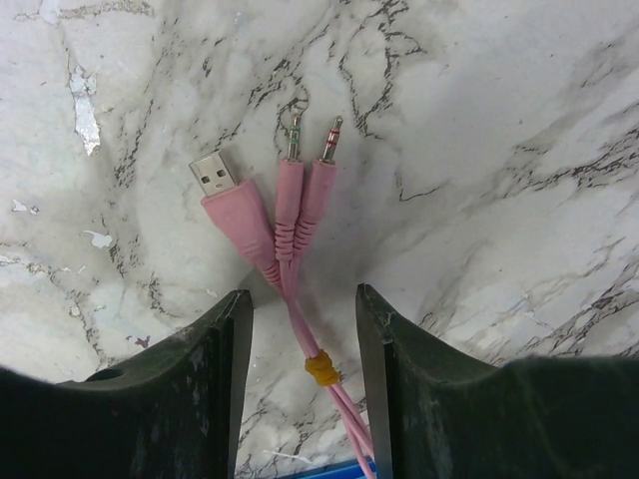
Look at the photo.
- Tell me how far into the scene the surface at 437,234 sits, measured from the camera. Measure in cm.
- approximately 14.3 centimetres
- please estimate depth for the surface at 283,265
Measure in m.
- approximately 0.144 metres
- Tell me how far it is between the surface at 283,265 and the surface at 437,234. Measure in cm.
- approximately 5.8 centimetres
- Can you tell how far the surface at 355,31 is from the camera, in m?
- approximately 0.114 metres
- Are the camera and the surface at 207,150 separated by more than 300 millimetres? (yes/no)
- no
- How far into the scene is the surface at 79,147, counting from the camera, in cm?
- approximately 12.6 centimetres
